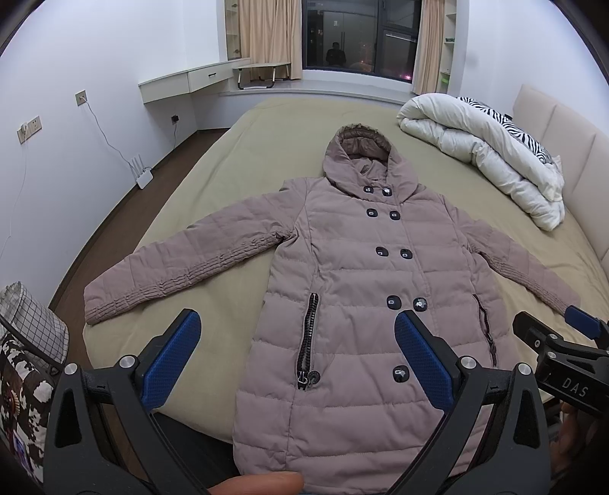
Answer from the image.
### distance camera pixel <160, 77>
It's about 118.1 cm away.

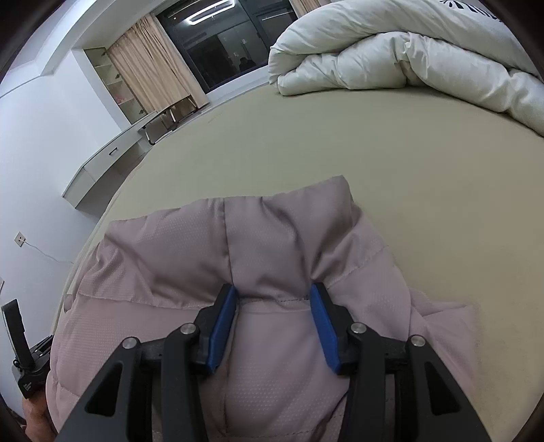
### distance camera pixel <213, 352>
It's about 6.8 cm away.

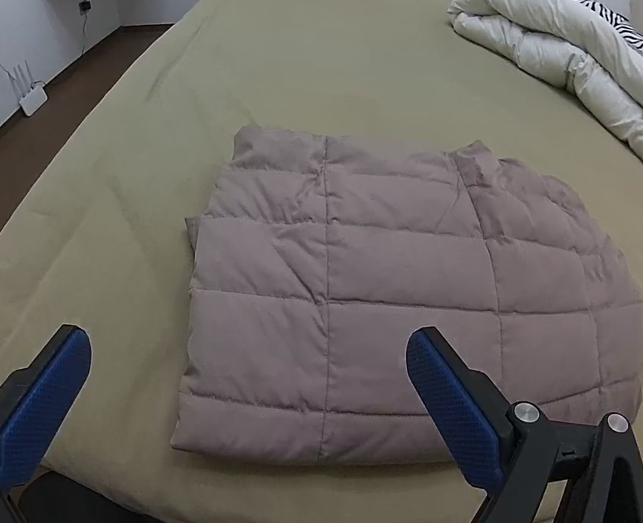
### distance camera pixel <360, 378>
It's about 27.4 cm away.

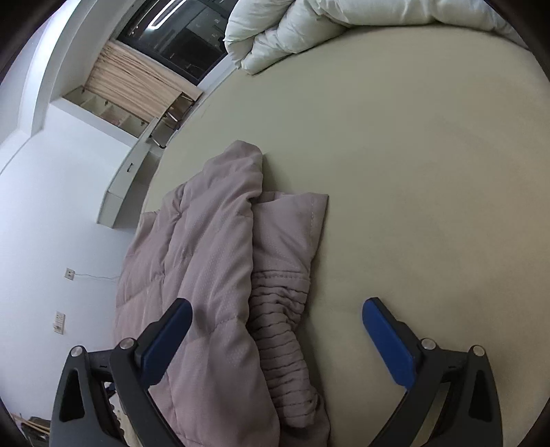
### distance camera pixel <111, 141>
It's about 165.5 cm away.

